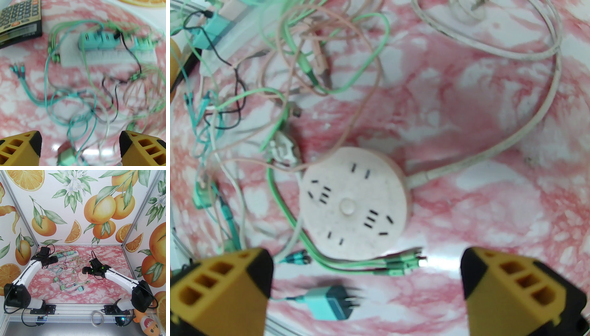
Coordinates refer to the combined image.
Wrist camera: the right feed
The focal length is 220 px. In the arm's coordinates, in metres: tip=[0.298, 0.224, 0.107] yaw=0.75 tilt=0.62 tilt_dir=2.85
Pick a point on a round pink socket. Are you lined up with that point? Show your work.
Round pink socket: pixel (353, 203)
Spot straight below the gripper: (405, 227)
Error right in the picture ~ -0.043 m
Error up in the picture ~ 0.017 m
Picture right, in the arm's axes = (cos(yaw), sin(yaw)) = (cos(0.75), sin(0.75)) = (0.732, 0.682)
Picture up, in the arm's axes = (-sin(yaw), cos(yaw)) = (-0.682, 0.732)
Move = error right * picture right + error up * picture up = -0.043 * (0.732, 0.682) + 0.017 * (-0.682, 0.732) = (-0.043, -0.017) m
Target = tip + move = (0.298, 0.224) + (-0.043, -0.017) = (0.255, 0.207) m
Distance to move = sqrt((-0.043)**2 + (-0.017)**2) = 0.046 m
Lined up (within 0.02 m)? 0.046 >= 0.02, so no
